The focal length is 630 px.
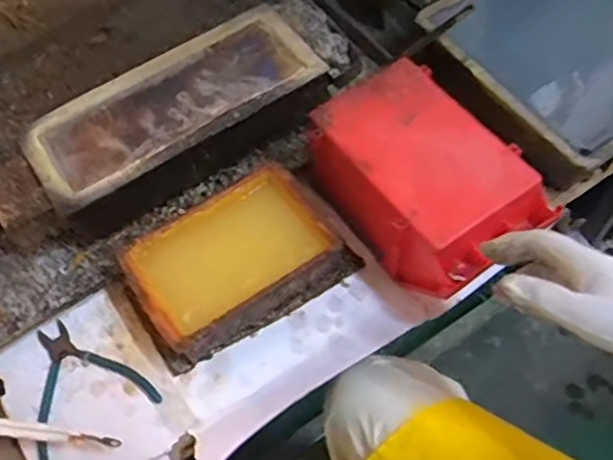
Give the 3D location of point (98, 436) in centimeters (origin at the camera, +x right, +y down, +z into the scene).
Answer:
(-20.1, 19.9, 61.0)

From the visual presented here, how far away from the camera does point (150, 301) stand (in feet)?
2.02

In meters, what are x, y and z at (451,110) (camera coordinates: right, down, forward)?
(0.149, -0.123, 0.654)

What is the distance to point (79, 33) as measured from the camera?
0.94 m

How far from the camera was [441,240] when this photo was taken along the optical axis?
590mm

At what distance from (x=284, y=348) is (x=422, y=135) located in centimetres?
26.0

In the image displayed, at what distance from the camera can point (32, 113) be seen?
0.84 m

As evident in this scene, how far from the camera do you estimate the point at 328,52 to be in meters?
0.75

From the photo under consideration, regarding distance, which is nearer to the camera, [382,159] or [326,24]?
[382,159]

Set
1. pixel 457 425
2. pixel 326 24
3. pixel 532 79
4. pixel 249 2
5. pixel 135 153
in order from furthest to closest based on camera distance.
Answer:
pixel 532 79, pixel 249 2, pixel 326 24, pixel 135 153, pixel 457 425

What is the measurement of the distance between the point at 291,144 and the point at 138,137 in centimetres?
19.0

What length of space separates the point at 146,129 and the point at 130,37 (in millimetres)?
284

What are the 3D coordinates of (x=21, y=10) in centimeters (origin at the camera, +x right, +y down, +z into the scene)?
(-43.1, -33.2, 95.3)

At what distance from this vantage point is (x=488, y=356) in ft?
4.90

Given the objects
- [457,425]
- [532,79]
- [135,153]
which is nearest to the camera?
[457,425]

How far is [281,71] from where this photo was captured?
2.473ft

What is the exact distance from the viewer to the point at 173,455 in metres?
0.62

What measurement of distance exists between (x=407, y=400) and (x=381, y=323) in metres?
0.08

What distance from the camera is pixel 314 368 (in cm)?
64.0

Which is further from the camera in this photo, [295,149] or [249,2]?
[249,2]

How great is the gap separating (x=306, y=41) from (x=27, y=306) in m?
0.44

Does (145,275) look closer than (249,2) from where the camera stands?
Yes

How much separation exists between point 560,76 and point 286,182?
74.3cm
